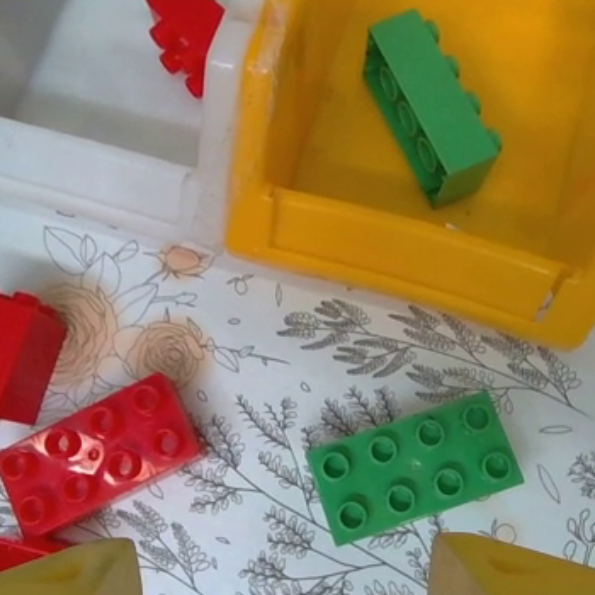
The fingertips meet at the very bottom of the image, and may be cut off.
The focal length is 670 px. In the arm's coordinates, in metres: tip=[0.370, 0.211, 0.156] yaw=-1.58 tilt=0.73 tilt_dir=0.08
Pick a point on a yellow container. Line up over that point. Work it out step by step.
Yellow container: at (289, 230)
Going straight down, the gripper lands at: (312, 534)
Gap right in the image ≈ -0.003 m
Gap up in the image ≈ 0.094 m
Image right, in the arm's axes = (cos(yaw), sin(yaw)) = (cos(-1.58), sin(-1.58)) = (-0.009, -1.000)
Image up, in the arm's axes = (-sin(yaw), cos(yaw)) = (1.000, -0.009)
Move = gap right · image right + gap up · image up = -0.003 · (-0.009, -1.000) + 0.094 · (1.000, -0.009) = (0.094, 0.002) m
Target = tip + move = (0.370, 0.211) + (0.094, 0.002) = (0.464, 0.213) m
Length of the move = √(0.094² + 0.002²) = 0.094 m
Lined up before the move (within 0.02 m)? 0.094 ≥ 0.02, so no
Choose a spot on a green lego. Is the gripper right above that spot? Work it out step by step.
Green lego: at (413, 466)
Going straight down, the gripper lands at: (312, 534)
Gap right in the image ≈ 0.034 m
Gap up in the image ≈ 0.020 m
Image right, in the arm's axes = (cos(yaw), sin(yaw)) = (cos(-1.58), sin(-1.58)) = (-0.009, -1.000)
Image up, in the arm's axes = (-sin(yaw), cos(yaw)) = (1.000, -0.009)
Move = gap right · image right + gap up · image up = 0.034 · (-0.009, -1.000) + 0.020 · (1.000, -0.009) = (0.020, -0.034) m
Target = tip + move = (0.370, 0.211) + (0.020, -0.034) = (0.390, 0.177) m
Length of the move = √(0.020² + (-0.034)²) = 0.039 m
Lined up (within 0.02 m)? 0.039 ≥ 0.02, so no
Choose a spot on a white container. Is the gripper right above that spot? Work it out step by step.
White container: at (51, 145)
Going straight down, the gripper lands at: (312, 534)
Gap right in the image ≈ -0.082 m
Gap up in the image ≈ 0.126 m
Image right, in the arm's axes = (cos(yaw), sin(yaw)) = (cos(-1.58), sin(-1.58)) = (-0.009, -1.000)
Image up, in the arm's axes = (-sin(yaw), cos(yaw)) = (1.000, -0.009)
Move = gap right · image right + gap up · image up = -0.082 · (-0.009, -1.000) + 0.126 · (1.000, -0.009) = (0.127, 0.081) m
Target = tip + move = (0.370, 0.211) + (0.127, 0.081) = (0.497, 0.292) m
Length of the move = √(0.127² + 0.081²) = 0.151 m
Lined up (within 0.02 m)? 0.151 ≥ 0.02, so no
